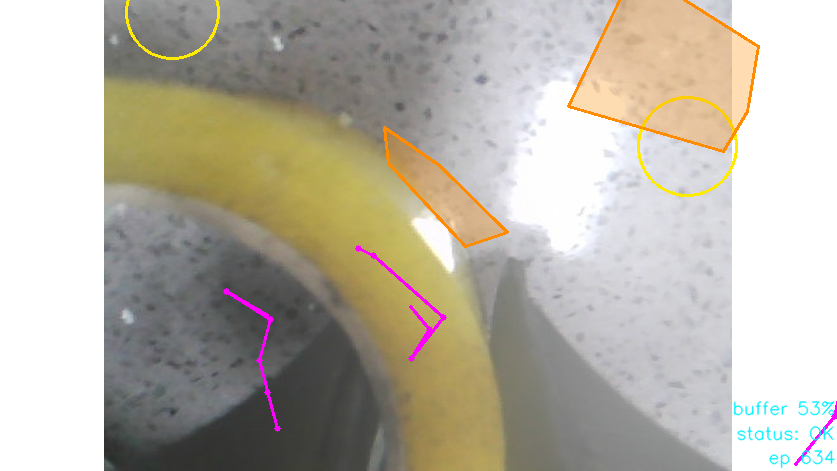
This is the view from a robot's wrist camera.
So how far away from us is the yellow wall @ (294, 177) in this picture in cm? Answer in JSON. {"result_cm": 8.5}
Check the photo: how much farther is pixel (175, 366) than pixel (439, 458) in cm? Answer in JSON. {"result_cm": 5.0}
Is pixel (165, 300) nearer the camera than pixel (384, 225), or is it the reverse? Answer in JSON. {"result": "pixel (384, 225)"}
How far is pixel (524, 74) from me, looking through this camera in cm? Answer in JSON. {"result_cm": 12.8}
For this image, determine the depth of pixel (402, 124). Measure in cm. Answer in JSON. {"result_cm": 13.2}
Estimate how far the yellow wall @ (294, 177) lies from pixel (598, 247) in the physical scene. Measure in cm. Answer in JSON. {"result_cm": 7.4}
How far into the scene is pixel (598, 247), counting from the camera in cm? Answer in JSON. {"result_cm": 13.3}
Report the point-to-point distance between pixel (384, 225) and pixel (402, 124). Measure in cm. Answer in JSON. {"result_cm": 4.9}
